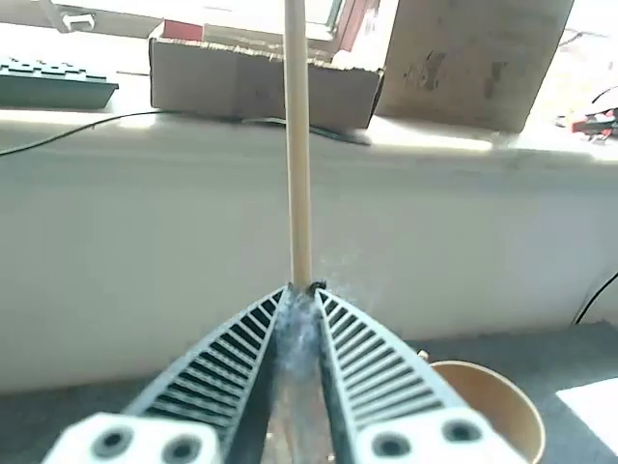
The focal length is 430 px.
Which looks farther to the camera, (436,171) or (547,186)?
(547,186)

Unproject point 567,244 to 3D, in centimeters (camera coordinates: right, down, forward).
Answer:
(34.7, 1.7, 58.6)

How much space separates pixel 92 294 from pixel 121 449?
38.0 cm

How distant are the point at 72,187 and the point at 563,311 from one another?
2.182ft

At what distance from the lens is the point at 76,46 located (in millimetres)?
560

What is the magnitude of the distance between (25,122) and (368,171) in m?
0.289

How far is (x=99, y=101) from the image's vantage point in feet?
1.042

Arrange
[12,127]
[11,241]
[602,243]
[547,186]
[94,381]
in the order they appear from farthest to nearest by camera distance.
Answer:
[602,243], [547,186], [94,381], [11,241], [12,127]

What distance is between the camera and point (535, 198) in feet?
1.730

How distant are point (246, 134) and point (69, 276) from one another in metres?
0.211

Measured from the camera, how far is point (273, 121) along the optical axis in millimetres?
349

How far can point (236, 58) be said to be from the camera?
31.8 cm

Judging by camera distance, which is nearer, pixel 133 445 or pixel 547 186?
pixel 133 445

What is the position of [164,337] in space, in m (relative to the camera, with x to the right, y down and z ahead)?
(-0.151, 0.112, 0.458)

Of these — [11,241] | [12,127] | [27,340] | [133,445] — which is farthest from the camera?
[27,340]

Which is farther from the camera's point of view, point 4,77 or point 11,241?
point 11,241

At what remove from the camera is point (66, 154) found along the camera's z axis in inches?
13.22

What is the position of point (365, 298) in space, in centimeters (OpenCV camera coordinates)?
(6.8, 8.0, 52.1)

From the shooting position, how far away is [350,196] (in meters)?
0.446

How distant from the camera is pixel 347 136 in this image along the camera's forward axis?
1.206ft

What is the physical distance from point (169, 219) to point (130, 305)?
0.331ft

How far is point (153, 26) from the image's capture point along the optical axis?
0.623 metres

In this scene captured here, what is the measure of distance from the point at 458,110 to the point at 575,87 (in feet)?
2.425
